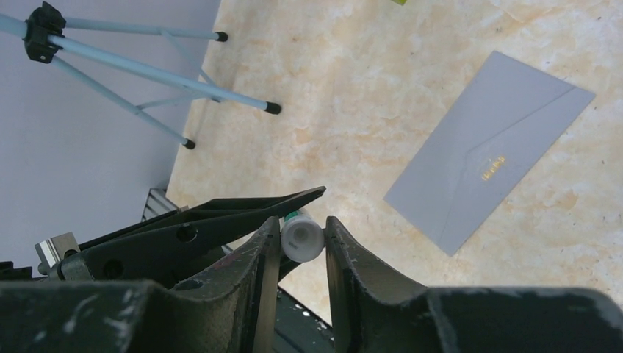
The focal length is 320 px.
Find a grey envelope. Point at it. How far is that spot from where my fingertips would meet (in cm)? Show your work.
Where the fingertips would meet: at (303, 222), depth ≈ 14.9 cm
Grey envelope: at (518, 107), depth ≈ 34.9 cm
Forward = object depth − fingertip depth = 34.9 − 14.9 = 20.0 cm
Right of the fingertips ≈ 23.3 cm
Down from the fingertips ≈ -10.0 cm
Straight-line distance = √(forward² + right² + down²) = √(20.0² + 23.3² + (-10.0)²) = 32.3 cm
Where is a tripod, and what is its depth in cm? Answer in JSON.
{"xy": [40, 31], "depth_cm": 36.3}
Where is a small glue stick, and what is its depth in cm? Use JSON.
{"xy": [301, 231], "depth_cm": 14.5}
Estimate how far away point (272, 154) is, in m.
0.55
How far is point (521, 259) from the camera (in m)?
0.34
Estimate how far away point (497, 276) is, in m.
0.35
